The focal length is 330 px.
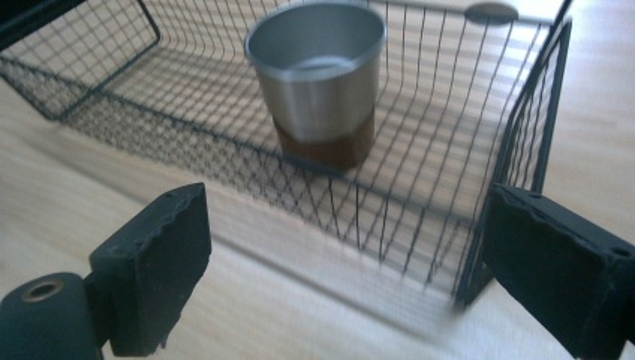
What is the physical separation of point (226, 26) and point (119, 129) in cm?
17.2

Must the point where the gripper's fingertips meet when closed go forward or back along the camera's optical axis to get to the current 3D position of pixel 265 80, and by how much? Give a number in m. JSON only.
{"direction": "forward", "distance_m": 0.060}

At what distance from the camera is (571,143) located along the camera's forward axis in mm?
216

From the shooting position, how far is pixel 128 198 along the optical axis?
0.240m

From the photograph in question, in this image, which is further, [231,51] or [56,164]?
[231,51]

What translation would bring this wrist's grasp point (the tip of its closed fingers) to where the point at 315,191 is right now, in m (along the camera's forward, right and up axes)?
(0.108, -0.010, -0.001)

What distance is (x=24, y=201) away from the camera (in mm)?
252

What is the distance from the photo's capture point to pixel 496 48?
28.5 centimetres

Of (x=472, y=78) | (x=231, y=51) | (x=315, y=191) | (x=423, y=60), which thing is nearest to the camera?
(x=315, y=191)

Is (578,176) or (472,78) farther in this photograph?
(472,78)

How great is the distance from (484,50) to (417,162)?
0.145 metres

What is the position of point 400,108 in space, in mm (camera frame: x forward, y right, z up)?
(255, 66, 56)

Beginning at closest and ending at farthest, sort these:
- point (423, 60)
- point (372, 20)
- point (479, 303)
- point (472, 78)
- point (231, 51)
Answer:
point (479, 303) → point (372, 20) → point (472, 78) → point (423, 60) → point (231, 51)

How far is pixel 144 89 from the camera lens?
0.320 metres

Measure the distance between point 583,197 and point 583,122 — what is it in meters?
0.065

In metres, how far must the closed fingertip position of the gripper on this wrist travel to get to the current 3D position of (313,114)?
0.081

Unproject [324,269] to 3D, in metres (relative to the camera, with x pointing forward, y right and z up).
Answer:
(0.188, 0.004, -0.052)

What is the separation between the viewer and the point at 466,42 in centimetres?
29.6

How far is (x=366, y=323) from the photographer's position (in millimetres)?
168

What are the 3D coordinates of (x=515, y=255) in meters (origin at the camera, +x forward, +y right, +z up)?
(0.076, 0.046, -0.018)

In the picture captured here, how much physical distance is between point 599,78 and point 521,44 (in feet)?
0.217

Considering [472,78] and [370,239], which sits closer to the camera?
[370,239]

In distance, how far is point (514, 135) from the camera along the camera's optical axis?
0.211 metres

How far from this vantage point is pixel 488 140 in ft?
0.742

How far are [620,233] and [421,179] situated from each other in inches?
4.25

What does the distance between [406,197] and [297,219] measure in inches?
2.80

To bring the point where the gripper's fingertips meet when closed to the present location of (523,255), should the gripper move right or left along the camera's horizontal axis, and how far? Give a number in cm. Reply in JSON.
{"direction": "right", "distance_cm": 3.8}
